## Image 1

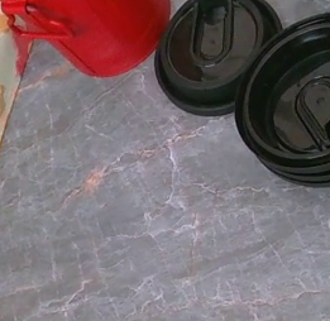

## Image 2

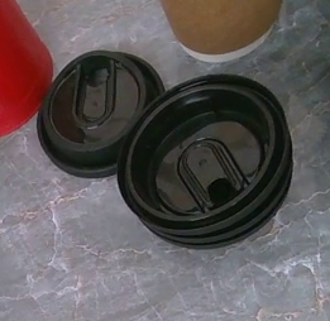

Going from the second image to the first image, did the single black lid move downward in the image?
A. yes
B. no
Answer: B
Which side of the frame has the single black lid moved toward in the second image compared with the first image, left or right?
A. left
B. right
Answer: A
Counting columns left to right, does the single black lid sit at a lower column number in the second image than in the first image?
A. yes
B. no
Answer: A
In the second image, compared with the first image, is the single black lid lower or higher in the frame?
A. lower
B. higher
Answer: A
